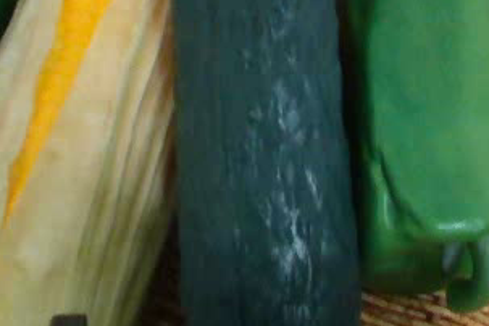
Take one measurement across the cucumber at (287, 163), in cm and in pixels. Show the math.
Actual size ≈ 3.5 cm
Opposite edges: (179, 170), (348, 160)
Size in the image = √((348 - 179)² + (170 - 160)²) = 169 px
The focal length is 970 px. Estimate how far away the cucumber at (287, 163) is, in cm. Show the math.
Depth = focal length × actual size / size in the image = 970 × 3.5 / 169 = 20.1 cm
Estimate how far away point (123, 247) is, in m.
0.211
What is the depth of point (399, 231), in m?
0.208
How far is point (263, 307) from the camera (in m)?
0.194
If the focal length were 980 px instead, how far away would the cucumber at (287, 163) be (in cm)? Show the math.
Depth = focal length × actual size / size in the image = 980 × 3.5 / 169 = 20.3 cm
